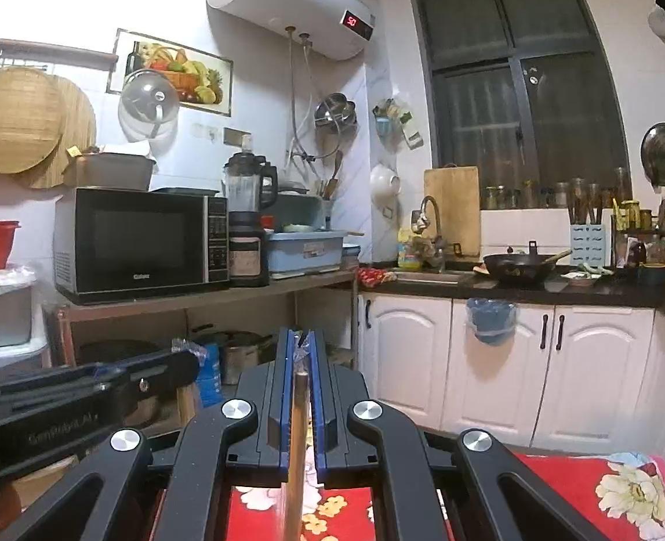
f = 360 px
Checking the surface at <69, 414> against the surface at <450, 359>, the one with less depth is the surface at <69, 414>.
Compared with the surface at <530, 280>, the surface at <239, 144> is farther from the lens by 29.3 cm.
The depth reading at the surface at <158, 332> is 119.5 cm.
